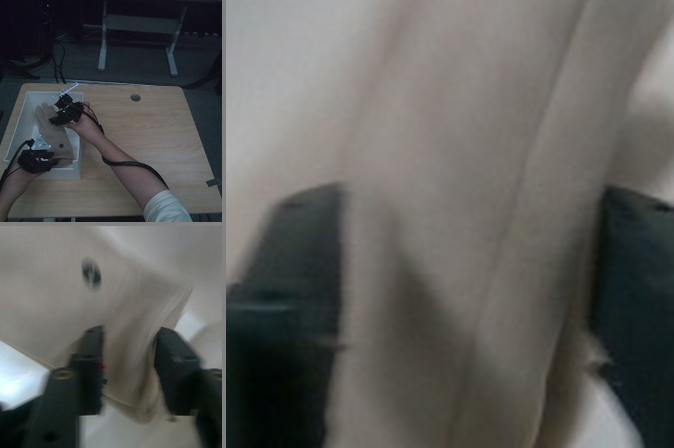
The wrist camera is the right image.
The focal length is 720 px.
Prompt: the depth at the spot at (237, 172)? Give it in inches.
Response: 9.2 in

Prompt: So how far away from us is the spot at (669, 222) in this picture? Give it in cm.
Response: 9.8 cm

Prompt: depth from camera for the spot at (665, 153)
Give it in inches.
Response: 9.5 in

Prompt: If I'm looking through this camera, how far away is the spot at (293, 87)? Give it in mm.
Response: 220 mm

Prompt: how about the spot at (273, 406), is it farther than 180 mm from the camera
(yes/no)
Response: No

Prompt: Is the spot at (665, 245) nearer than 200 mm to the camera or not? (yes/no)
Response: Yes

